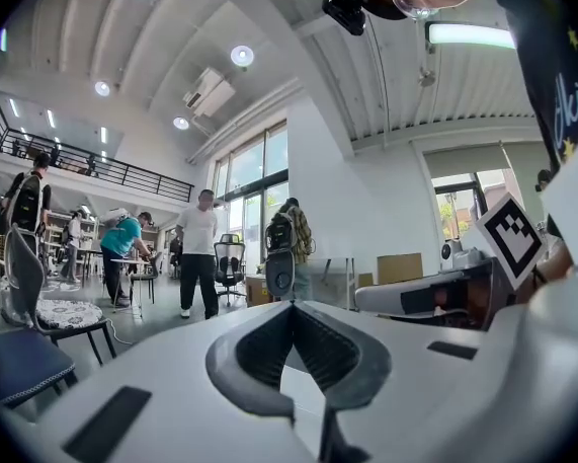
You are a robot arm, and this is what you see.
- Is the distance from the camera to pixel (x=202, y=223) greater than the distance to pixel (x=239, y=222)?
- No
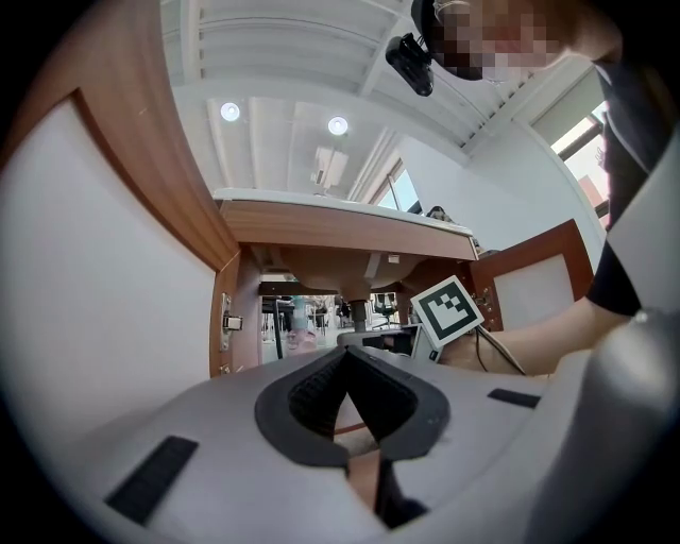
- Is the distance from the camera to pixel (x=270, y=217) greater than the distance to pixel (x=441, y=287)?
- Yes
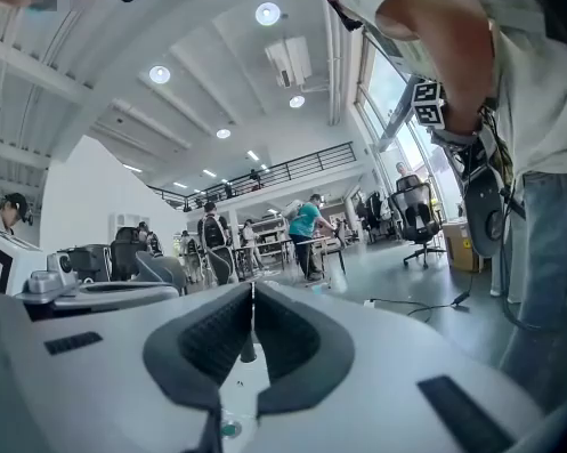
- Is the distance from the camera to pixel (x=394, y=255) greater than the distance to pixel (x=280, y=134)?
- No
